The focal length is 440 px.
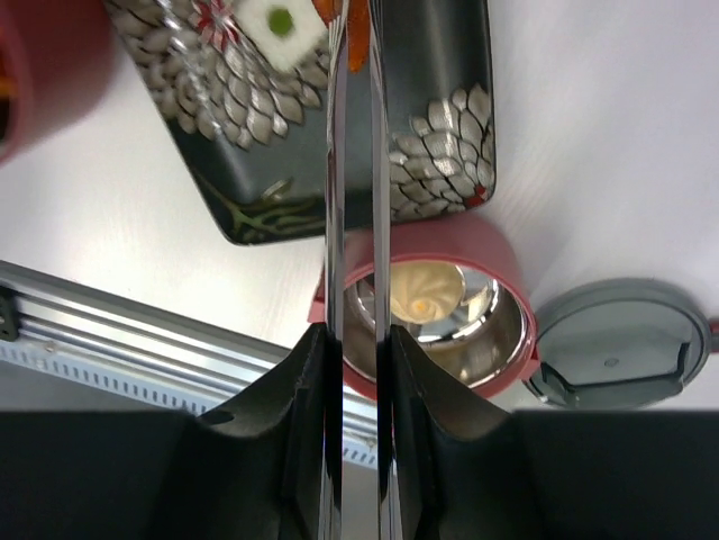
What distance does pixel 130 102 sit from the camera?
28.7 centimetres

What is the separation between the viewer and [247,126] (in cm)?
27.8

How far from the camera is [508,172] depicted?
0.287m

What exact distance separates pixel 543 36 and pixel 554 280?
17.1 centimetres

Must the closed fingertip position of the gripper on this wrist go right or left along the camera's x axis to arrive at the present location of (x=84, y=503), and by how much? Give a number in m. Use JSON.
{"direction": "left", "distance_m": 0.018}

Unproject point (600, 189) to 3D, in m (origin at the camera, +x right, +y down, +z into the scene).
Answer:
(0.155, -0.056, 0.286)

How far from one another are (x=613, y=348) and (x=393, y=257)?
215mm

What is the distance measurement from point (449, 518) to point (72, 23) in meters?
0.270

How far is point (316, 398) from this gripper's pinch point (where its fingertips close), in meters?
0.048

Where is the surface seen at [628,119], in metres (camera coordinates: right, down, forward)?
(0.157, -0.092, 0.258)

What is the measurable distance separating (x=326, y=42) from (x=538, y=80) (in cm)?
12.3

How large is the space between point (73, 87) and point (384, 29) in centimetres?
16.6

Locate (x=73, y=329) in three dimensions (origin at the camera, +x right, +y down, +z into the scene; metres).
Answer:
(-0.288, 0.054, 0.431)

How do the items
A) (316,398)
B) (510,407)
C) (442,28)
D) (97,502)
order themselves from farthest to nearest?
(510,407) > (442,28) > (316,398) > (97,502)

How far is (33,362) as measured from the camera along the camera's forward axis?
0.469 meters

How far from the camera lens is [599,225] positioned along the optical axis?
301 mm

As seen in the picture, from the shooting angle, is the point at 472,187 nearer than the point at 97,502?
No

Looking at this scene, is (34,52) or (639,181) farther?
(639,181)

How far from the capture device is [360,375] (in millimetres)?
339

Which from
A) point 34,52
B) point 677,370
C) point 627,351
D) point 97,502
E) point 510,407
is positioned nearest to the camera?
point 97,502

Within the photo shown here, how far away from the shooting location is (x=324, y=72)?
0.838 ft

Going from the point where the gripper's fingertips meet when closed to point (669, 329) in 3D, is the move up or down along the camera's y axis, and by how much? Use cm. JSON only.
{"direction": "down", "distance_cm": 2.2}

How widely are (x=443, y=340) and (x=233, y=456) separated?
32.6 cm

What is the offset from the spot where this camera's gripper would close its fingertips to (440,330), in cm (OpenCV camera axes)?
(6.4, 2.6, 20.9)

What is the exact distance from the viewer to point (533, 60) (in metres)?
0.246

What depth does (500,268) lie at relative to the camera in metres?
0.266

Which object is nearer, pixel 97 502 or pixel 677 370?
pixel 97 502
